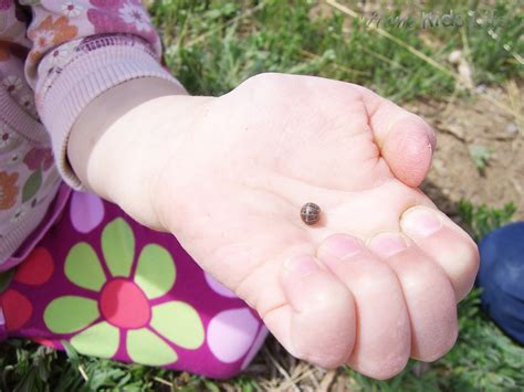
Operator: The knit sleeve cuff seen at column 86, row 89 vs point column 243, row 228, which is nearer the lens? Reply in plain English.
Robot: It's point column 243, row 228.
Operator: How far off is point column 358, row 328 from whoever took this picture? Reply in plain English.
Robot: Close to 28.6 cm.
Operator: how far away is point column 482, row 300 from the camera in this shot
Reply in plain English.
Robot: Roughly 47.9 cm.
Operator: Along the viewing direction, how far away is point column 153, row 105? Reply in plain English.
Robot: Approximately 36.3 cm.
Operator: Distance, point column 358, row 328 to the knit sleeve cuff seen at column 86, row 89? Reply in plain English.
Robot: Around 16.1 cm.
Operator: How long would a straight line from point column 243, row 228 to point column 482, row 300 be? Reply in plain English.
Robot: The distance is about 21.6 cm.
